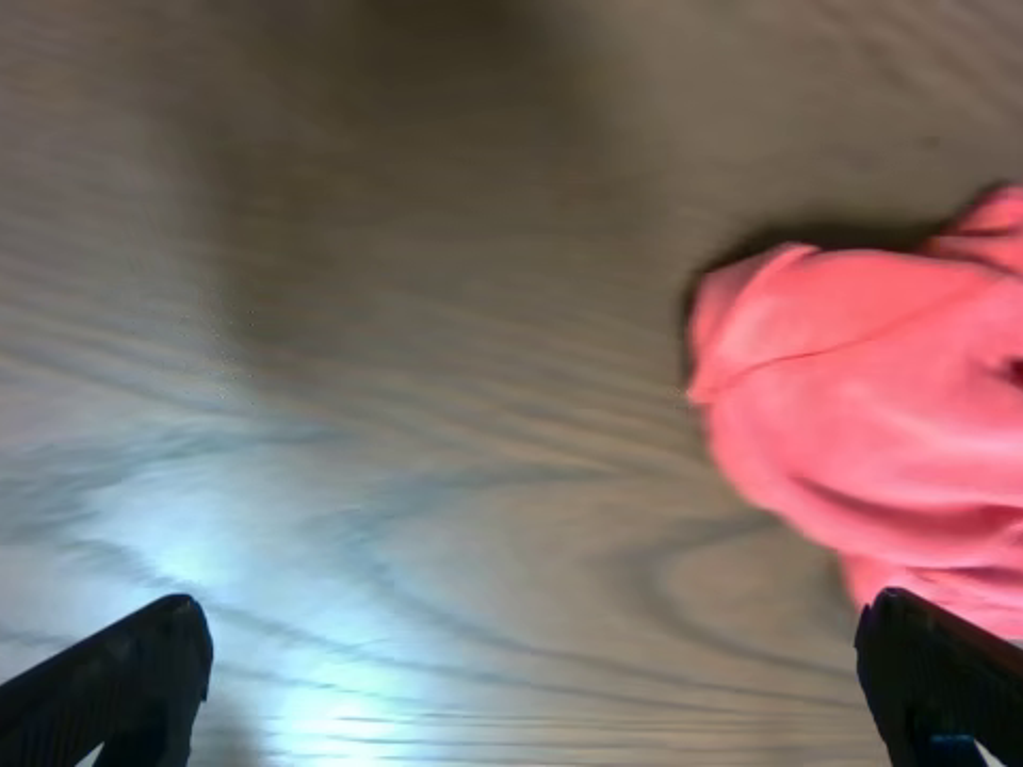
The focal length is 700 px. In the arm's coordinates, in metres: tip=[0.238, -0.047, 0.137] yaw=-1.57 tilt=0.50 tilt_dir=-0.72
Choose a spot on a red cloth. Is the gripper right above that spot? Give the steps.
Red cloth: at (949, 393)
Going straight down, the gripper lands at: (382, 446)
Offset right in the picture ≈ 0.222 m
Offset up in the picture ≈ 0.016 m
Picture right, in the arm's axes = (cos(yaw), sin(yaw)) = (cos(-1.57), sin(-1.57)) = (0.001, -1.000)
Picture up, in the arm's axes = (-sin(yaw), cos(yaw)) = (1.000, 0.001)
Move = offset right · picture right + offset up · picture up = 0.222 · (0.001, -1.000) + 0.016 · (1.000, 0.001) = (0.016, -0.222) m
Target = tip + move = (0.238, -0.047) + (0.016, -0.222) = (0.254, -0.269) m
Length of the move = √(0.016² + (-0.222)²) = 0.223 m
Lined up (within 0.02 m)? 0.223 ≥ 0.02, so no
